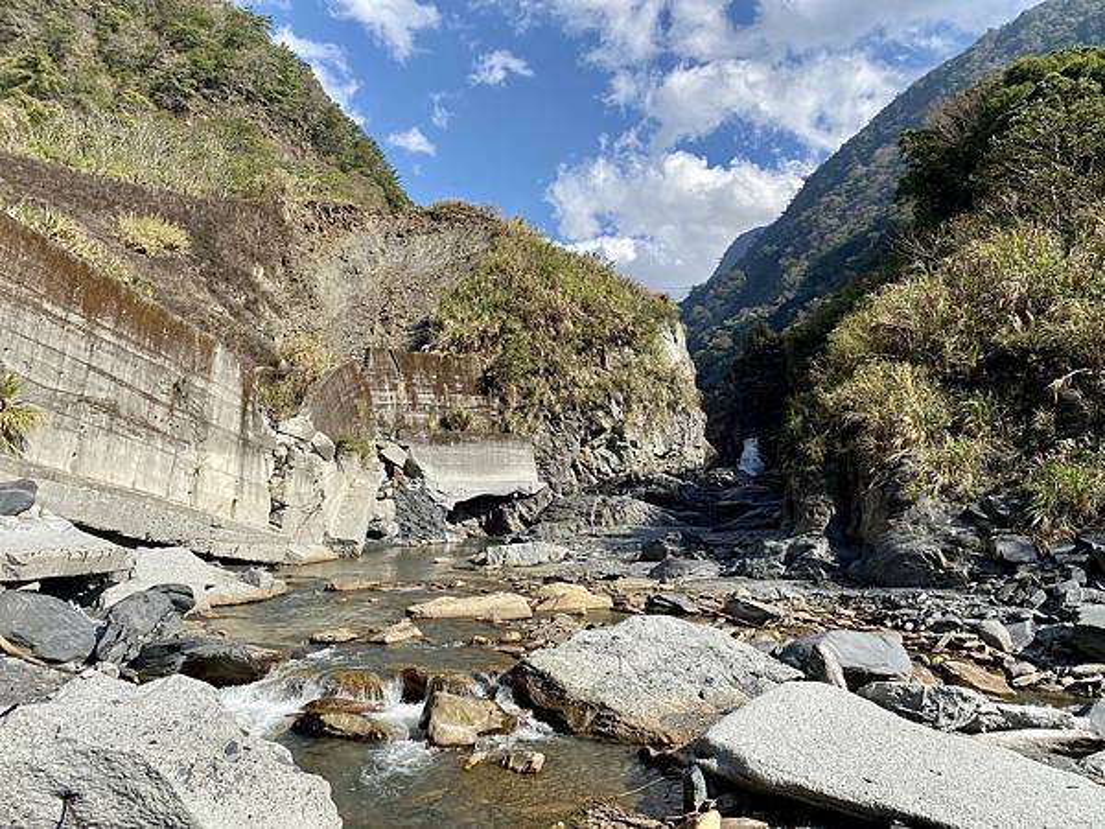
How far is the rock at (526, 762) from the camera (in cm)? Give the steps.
Opposite edges: (501, 760), (545, 763)
Actual span ≈ 31.1 cm
Span in pixels = √((545 − 501)² + (763 − 760)²) = 44 px
Focal length ≈ 760 px
Distance from the camera = focal length × actual span / span in pixels = 760 × 31.1 / 44 = 537.2 cm
